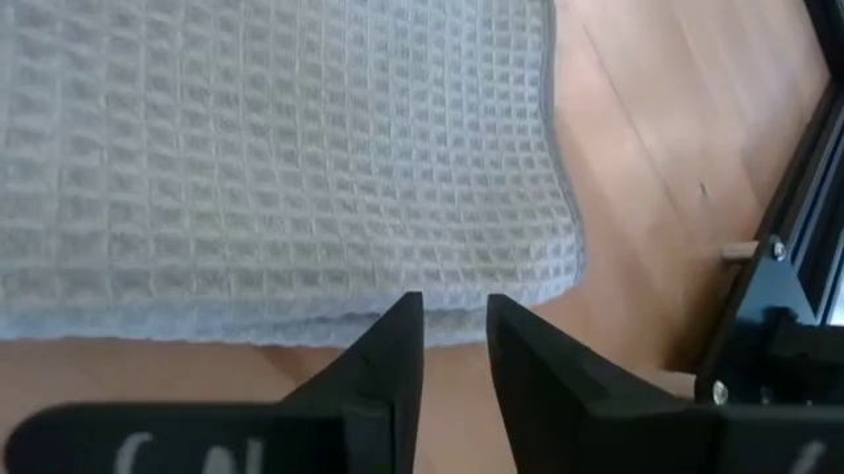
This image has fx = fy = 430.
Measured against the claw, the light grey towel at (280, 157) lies left.
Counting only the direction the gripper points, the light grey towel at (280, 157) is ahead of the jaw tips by 1.0in.
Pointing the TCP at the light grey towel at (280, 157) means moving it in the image up.
